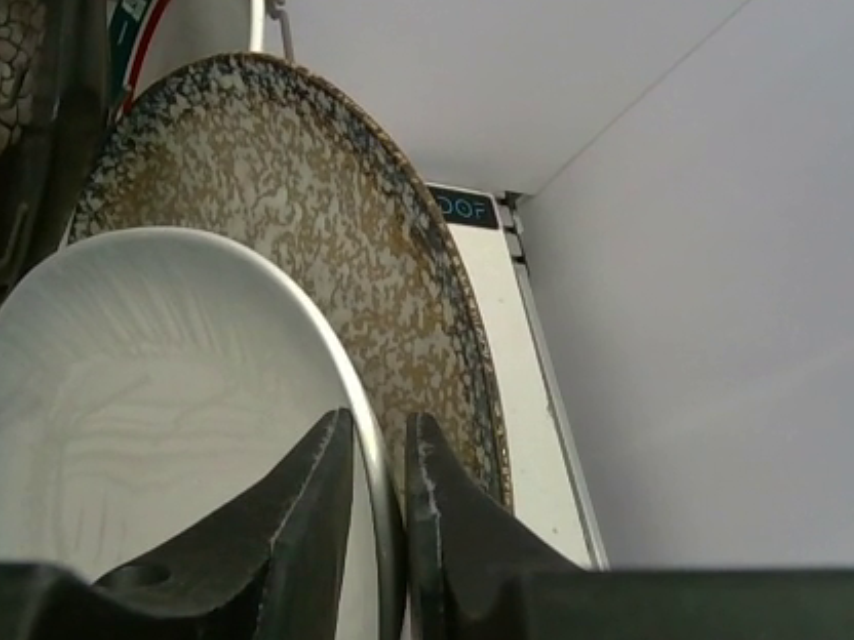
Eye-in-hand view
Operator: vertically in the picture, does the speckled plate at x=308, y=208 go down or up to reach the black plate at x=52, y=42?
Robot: Up.
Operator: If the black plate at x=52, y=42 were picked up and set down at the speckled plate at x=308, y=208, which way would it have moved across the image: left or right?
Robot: Right.
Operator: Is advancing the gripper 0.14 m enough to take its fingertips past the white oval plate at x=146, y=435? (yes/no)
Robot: Yes.
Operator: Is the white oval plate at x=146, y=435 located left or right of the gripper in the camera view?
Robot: Left.
